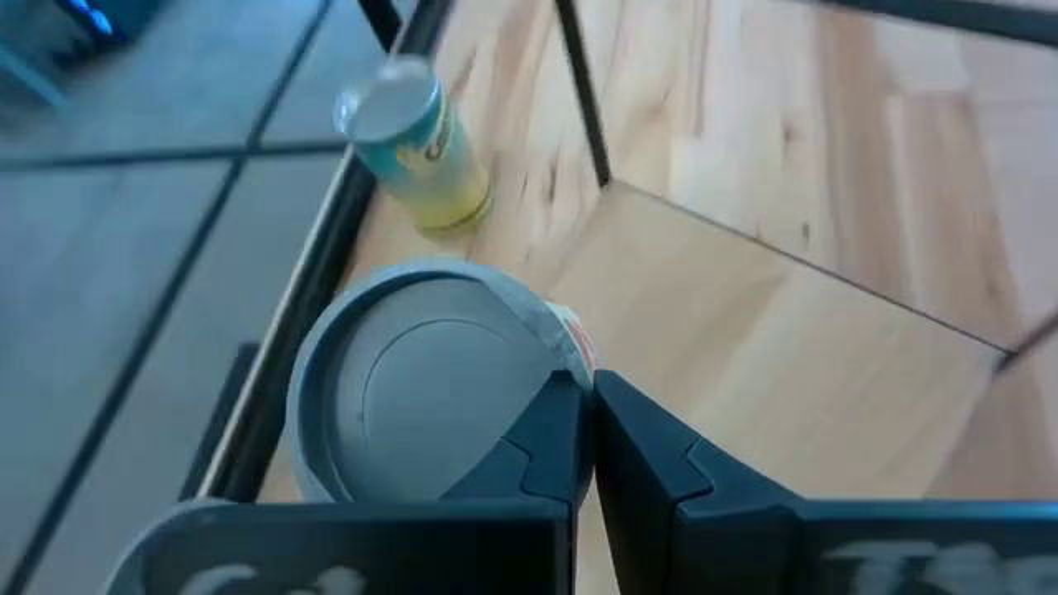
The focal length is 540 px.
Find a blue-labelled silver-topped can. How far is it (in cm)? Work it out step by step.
Pixel: (394, 114)
Edges: (372, 80), (474, 223)
Span in the image = √((474 − 372)² + (223 − 80)²) = 176 px
True span ≈ 11.0 cm
Depth = focal length × true span ÷ span in the image = 540 × 11.0 ÷ 176 = 33.8 cm
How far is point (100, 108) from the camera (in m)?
2.47
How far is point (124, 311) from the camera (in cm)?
173.6
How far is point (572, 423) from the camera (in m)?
0.08
